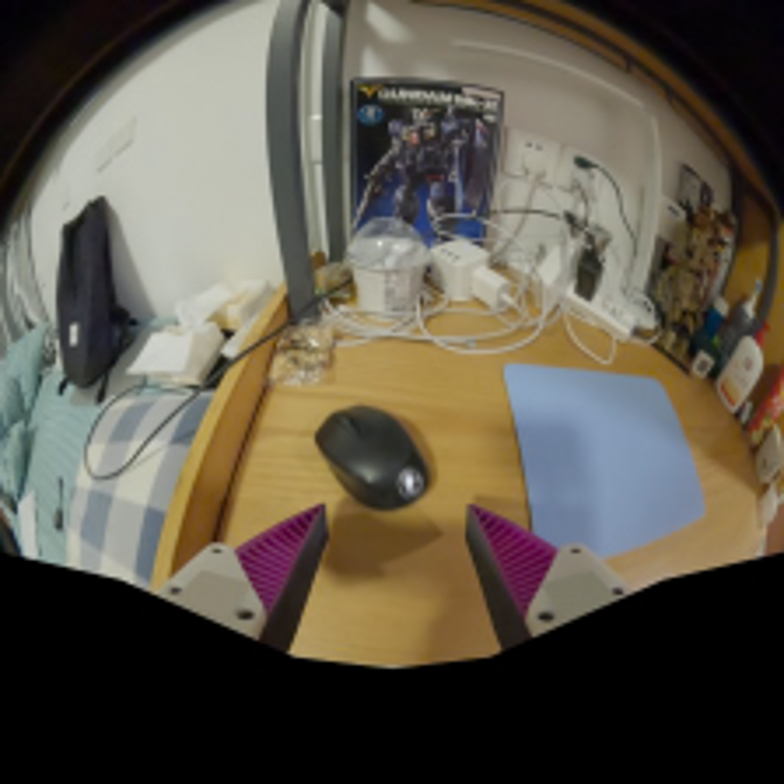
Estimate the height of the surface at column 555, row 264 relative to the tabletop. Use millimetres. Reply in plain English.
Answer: It's 79 mm up.
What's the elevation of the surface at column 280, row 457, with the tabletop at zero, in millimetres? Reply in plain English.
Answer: It's 0 mm up.
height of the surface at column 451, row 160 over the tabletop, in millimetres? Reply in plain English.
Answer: Its height is 181 mm.
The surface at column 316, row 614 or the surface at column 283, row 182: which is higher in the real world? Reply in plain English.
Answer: The surface at column 283, row 182 is higher.
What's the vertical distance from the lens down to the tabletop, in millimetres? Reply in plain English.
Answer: It's 224 mm up.
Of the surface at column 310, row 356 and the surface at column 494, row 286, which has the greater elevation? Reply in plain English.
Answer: It's the surface at column 494, row 286.
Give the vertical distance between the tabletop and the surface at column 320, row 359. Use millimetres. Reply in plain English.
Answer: Its height is 15 mm.
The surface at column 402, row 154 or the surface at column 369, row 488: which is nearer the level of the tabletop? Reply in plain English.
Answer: It's the surface at column 369, row 488.
